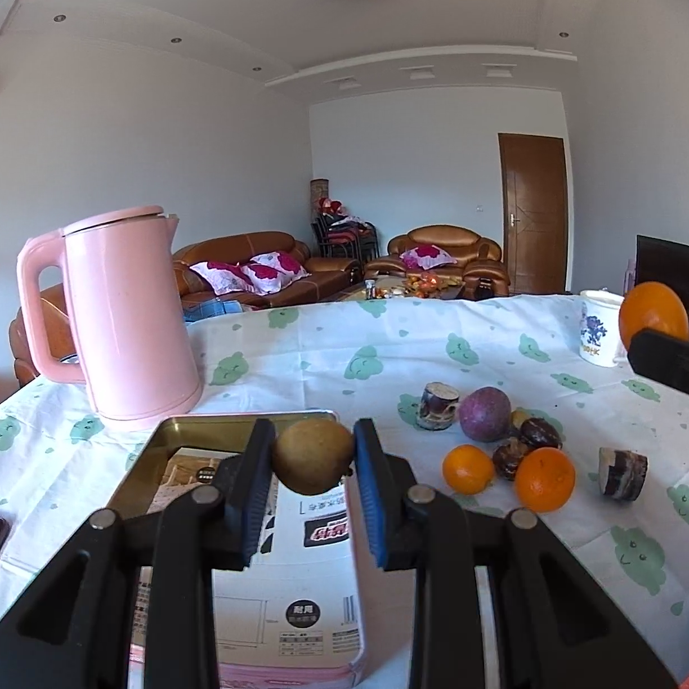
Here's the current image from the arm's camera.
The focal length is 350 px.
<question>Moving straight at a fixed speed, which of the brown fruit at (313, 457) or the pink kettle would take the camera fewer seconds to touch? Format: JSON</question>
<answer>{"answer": "the brown fruit"}</answer>
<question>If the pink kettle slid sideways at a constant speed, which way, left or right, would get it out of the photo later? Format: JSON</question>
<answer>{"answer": "right"}</answer>
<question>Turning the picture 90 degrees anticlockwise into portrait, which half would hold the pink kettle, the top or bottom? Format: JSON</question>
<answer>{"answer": "bottom"}</answer>
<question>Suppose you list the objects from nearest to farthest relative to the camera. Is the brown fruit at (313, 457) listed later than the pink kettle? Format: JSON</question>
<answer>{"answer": "no"}</answer>
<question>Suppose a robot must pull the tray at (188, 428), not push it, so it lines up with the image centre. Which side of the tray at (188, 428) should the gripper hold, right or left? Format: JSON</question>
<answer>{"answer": "right"}</answer>
